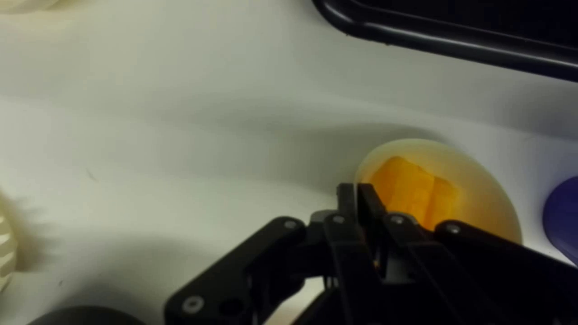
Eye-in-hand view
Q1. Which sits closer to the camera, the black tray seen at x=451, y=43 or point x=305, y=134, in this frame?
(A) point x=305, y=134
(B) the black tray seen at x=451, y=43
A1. B

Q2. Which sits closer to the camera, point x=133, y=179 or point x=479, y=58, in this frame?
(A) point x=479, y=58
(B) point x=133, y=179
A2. A

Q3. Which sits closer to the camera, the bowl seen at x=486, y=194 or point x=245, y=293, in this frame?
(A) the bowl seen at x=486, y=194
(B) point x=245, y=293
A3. B

